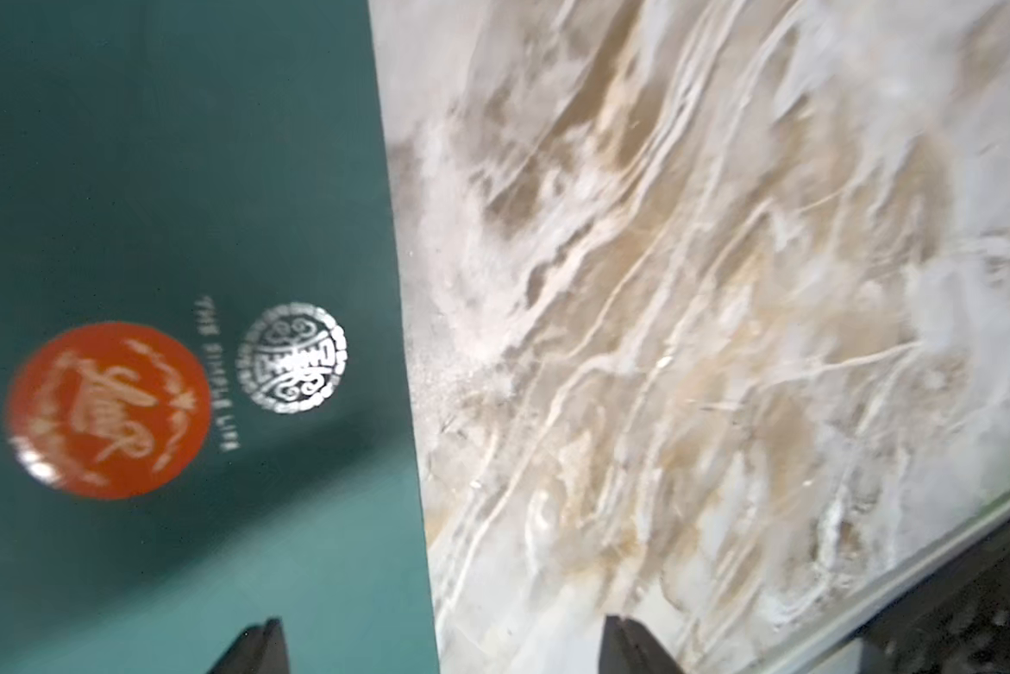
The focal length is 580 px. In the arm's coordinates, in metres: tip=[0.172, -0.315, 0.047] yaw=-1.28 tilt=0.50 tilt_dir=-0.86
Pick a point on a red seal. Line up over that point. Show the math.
Red seal: pixel (107, 397)
Spot straight below the gripper: (368, 516)
Offset right in the image ~ -0.046 m
Offset up in the image ~ 0.036 m
Image right, in the arm's axes = (cos(yaw), sin(yaw)) = (cos(-1.28), sin(-1.28)) = (0.287, -0.958)
Image up, in the arm's axes = (-sin(yaw), cos(yaw)) = (0.958, 0.287)
Move = offset right * image right + offset up * image up = -0.046 * (0.287, -0.958) + 0.036 * (0.958, 0.287) = (0.021, 0.054) m
New position = tip + move = (0.172, -0.315) + (0.021, 0.054) = (0.193, -0.261) m
Distance to move = sqrt(0.021**2 + 0.054**2) = 0.058 m
Lined up to begin with (within 0.02 m)? 0.058 >= 0.02, so no
